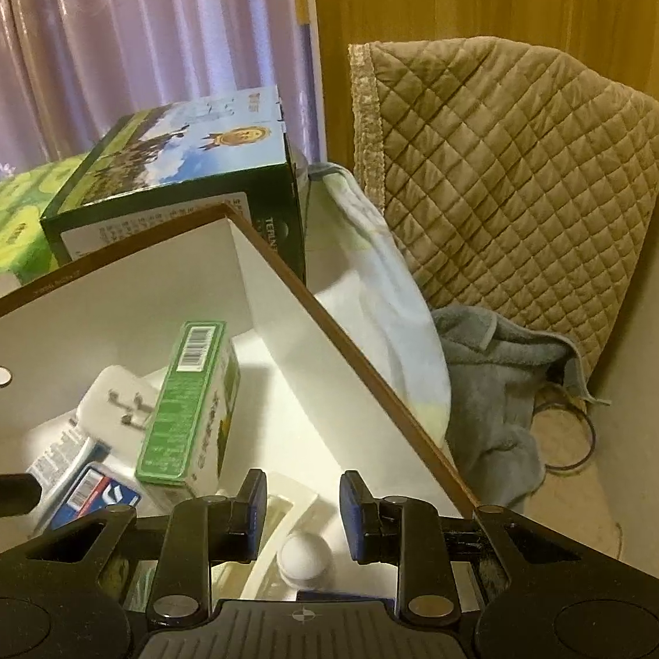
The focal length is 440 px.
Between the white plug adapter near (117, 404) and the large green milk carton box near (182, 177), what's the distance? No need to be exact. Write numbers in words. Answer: Sixteen centimetres
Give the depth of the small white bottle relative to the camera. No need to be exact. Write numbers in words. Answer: Eighteen centimetres
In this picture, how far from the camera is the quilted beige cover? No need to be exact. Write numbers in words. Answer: Forty-three centimetres
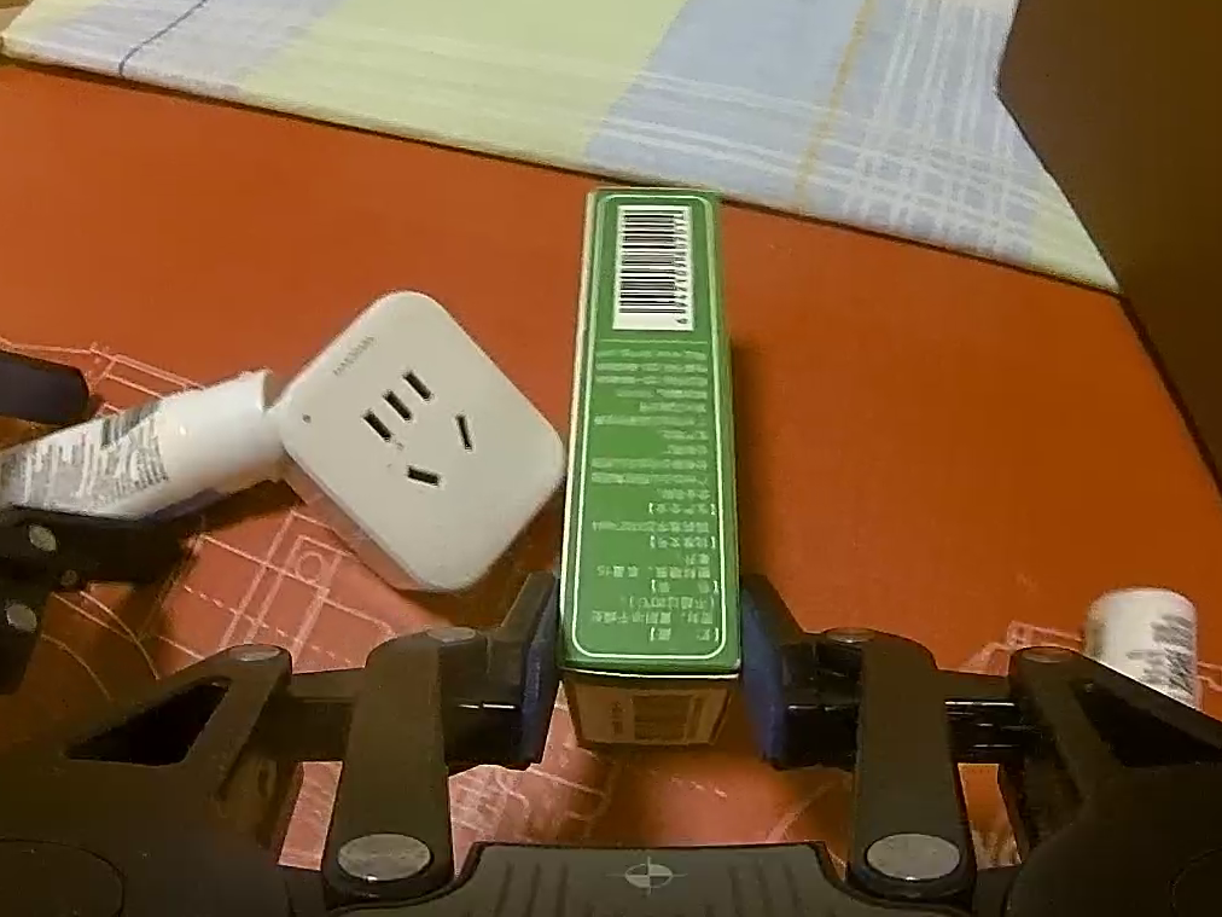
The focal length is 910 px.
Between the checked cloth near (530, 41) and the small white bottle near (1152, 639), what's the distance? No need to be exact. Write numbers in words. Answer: Twenty-nine centimetres
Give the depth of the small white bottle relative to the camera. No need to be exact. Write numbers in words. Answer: Seventeen centimetres
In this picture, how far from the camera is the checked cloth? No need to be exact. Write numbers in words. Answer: Thirty-three centimetres
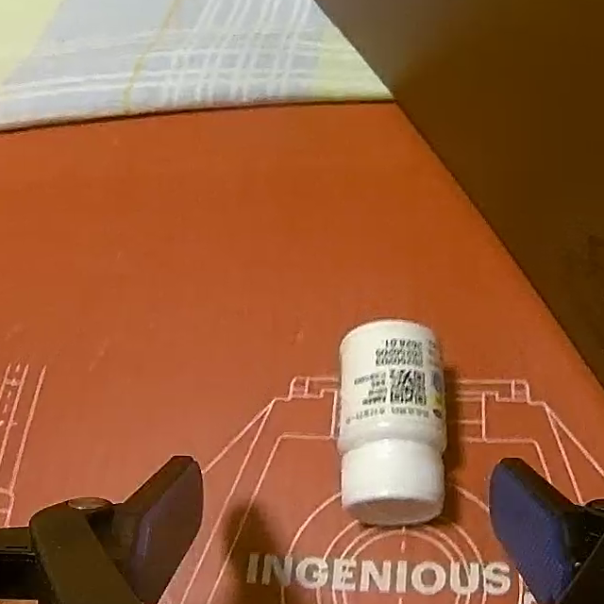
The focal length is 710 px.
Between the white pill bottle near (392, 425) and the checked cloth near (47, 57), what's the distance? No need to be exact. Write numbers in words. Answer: Twenty-five centimetres
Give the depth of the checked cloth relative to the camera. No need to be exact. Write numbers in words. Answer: Thirty centimetres
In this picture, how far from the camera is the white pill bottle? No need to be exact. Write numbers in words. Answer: Sixteen centimetres
